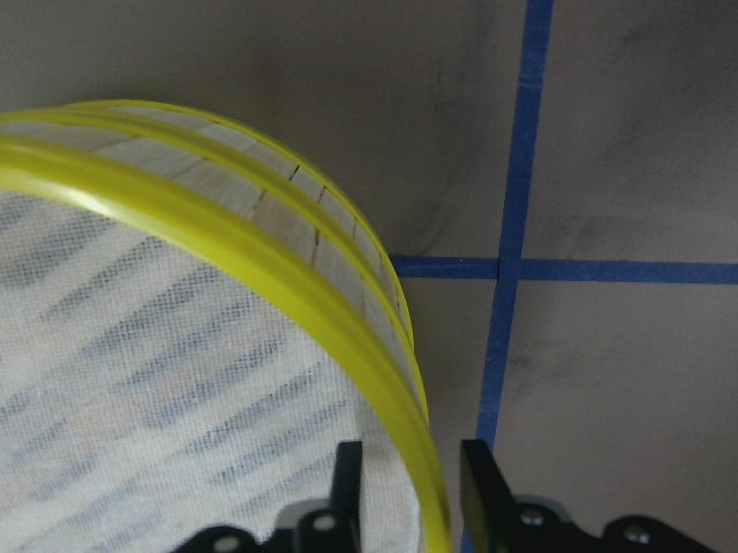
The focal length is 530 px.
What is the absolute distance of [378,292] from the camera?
0.143m

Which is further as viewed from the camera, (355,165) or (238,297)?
(355,165)

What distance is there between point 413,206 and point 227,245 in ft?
0.439

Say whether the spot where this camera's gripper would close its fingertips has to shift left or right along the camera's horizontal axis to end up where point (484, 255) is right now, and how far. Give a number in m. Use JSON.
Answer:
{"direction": "right", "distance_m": 0.037}

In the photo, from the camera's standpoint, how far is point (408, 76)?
0.207 metres

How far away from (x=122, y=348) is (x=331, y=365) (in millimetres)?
62

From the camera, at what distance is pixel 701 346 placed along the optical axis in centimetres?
25.3

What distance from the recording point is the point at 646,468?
27.7 cm

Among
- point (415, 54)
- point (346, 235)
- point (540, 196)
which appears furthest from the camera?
point (540, 196)

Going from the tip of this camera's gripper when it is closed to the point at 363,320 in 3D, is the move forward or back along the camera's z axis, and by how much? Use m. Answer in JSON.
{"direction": "back", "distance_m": 0.044}

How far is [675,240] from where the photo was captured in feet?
0.766

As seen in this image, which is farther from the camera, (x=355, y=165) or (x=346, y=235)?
(x=355, y=165)

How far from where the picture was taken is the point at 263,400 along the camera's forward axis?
0.162m

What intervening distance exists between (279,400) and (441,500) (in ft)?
0.188

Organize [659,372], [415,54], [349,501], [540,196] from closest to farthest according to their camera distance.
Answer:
1. [349,501]
2. [415,54]
3. [540,196]
4. [659,372]

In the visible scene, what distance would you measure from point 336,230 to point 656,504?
0.844 ft

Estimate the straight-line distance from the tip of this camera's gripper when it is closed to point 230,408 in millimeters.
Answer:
59

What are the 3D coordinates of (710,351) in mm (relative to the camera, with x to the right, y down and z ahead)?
(160, 38, 254)

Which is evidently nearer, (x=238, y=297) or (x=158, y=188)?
(x=158, y=188)

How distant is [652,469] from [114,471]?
0.836ft

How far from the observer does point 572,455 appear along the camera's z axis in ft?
0.895

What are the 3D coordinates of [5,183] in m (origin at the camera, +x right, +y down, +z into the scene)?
(-0.069, -0.017, 0.098)

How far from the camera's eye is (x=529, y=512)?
11.3cm

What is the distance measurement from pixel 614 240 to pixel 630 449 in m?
0.115

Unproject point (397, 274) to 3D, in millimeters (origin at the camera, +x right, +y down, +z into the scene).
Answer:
(9, 1, 236)

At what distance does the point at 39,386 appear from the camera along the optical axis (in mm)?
161

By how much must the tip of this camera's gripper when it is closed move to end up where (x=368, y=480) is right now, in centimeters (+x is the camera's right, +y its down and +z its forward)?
(-1.3, 0.4, 0.3)
